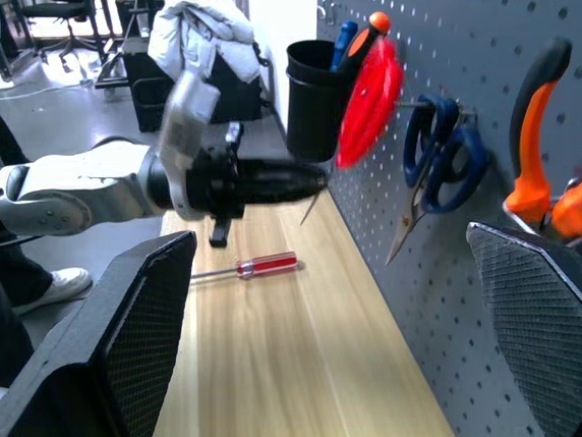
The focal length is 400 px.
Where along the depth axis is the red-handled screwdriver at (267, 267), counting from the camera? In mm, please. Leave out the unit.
564
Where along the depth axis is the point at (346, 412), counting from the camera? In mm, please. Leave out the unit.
397
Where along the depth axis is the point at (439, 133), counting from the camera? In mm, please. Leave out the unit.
289
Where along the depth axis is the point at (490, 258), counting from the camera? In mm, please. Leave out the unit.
94
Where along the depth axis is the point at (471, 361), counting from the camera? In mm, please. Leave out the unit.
340
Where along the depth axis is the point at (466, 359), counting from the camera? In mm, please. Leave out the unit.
349
